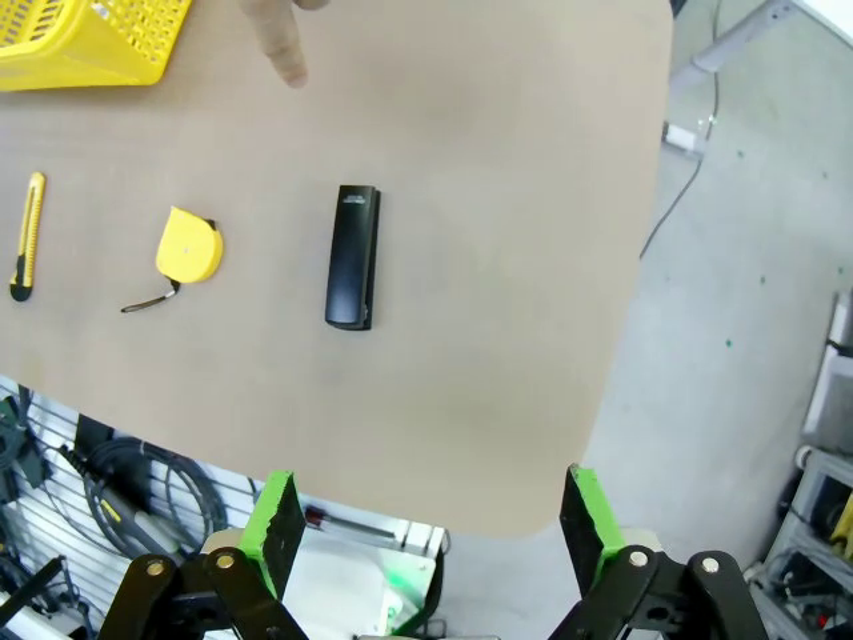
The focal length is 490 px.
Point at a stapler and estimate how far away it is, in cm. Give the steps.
Position in the image: (353, 256)
Edge pixels: (347, 330), (357, 186)
Span in pixels = √((357 − 347)² + (330 − 186)²) = 144 px
Actual span ≈ 11.2 cm
Depth = focal length × actual span ÷ span in pixels = 490 × 11.2 ÷ 144 = 38.1 cm
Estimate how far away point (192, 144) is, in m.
0.394
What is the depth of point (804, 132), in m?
1.233
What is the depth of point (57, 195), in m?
0.399
